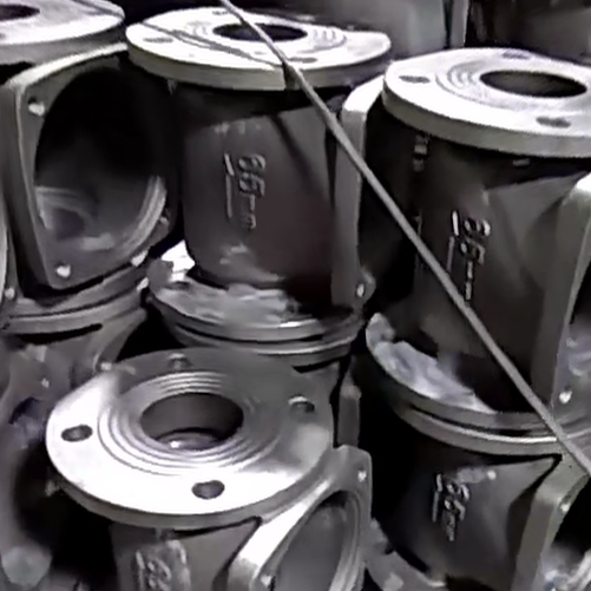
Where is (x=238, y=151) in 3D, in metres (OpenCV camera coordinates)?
(-0.038, -0.096, 0.642)

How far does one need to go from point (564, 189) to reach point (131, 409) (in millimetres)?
303

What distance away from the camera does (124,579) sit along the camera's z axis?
0.60 m

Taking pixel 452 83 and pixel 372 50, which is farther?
pixel 372 50

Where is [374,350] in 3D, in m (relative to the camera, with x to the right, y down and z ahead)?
(0.055, 0.039, 0.632)

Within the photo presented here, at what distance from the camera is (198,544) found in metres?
0.55

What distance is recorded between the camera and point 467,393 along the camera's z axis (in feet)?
1.92

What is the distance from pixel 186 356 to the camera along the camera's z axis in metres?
0.65

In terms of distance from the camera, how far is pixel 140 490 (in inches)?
20.73

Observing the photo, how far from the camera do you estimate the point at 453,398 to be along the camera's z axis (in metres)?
0.58

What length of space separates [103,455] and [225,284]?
0.18 meters

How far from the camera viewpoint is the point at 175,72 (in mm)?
590

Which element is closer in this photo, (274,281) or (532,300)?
(532,300)

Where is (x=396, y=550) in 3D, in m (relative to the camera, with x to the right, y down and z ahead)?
(0.084, 0.211, 0.734)

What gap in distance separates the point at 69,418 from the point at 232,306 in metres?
0.16

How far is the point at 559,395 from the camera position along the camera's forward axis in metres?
0.53

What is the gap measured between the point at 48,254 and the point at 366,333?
23.8cm

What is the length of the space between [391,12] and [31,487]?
47.3 cm

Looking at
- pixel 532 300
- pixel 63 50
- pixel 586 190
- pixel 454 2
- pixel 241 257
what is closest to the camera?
pixel 586 190

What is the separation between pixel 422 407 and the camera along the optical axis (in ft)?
1.93

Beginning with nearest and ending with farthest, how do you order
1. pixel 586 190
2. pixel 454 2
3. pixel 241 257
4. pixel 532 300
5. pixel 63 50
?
pixel 586 190, pixel 532 300, pixel 63 50, pixel 241 257, pixel 454 2

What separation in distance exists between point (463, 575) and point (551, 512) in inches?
5.73

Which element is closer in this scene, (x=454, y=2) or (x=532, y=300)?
(x=532, y=300)
